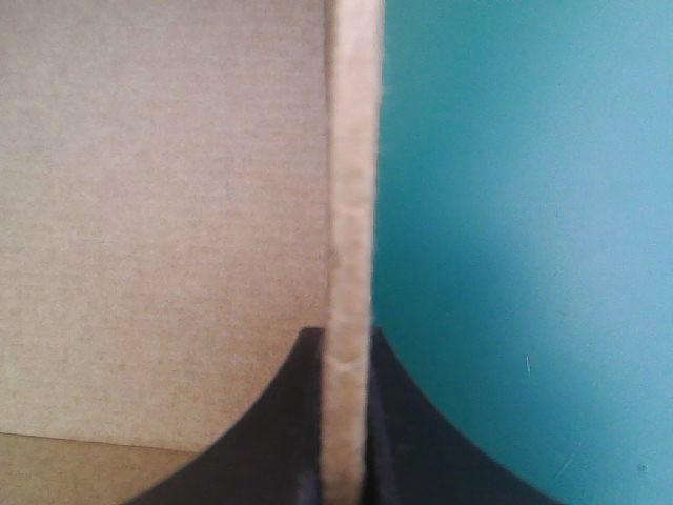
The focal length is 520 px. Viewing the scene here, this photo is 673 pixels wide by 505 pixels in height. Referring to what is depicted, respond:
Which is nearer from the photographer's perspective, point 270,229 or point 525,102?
point 270,229

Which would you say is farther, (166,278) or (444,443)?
(166,278)

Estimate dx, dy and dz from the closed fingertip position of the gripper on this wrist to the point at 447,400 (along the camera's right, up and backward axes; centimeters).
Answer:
(7.0, -7.7, -20.9)

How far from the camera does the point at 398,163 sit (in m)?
0.381

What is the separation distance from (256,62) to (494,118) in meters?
0.250

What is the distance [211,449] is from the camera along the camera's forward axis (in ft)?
0.237

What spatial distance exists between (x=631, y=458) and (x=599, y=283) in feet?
0.318

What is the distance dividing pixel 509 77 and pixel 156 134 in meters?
0.283

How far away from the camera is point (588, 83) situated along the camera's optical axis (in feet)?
1.124

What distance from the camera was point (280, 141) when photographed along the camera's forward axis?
0.503ft

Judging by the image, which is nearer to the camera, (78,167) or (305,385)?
(305,385)

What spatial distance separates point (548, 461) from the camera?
11.93 inches

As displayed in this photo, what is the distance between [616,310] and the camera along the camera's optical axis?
1.008 ft

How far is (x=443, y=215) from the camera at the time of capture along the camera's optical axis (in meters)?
0.359

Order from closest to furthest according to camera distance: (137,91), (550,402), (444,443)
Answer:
(444,443) < (137,91) < (550,402)

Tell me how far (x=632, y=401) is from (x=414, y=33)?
0.288m

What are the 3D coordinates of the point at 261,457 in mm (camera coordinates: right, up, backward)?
(-10, -31, -70)

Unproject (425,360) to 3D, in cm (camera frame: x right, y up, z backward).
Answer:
(5.9, -8.7, -34.1)

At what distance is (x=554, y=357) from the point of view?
1.029 ft

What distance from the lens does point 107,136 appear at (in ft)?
0.511

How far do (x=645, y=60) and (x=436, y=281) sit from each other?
7.57 inches

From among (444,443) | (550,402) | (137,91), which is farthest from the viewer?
(550,402)

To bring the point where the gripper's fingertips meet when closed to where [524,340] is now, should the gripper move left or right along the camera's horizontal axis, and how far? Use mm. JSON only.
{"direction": "right", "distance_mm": 115}

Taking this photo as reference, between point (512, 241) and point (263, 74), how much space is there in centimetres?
23.7

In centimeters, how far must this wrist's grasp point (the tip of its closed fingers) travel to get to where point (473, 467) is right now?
5.7

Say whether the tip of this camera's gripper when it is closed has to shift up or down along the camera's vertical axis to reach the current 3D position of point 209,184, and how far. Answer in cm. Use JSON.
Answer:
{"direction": "up", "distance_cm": 4.5}

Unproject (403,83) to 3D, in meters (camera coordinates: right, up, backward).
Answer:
(0.051, 0.109, -0.394)
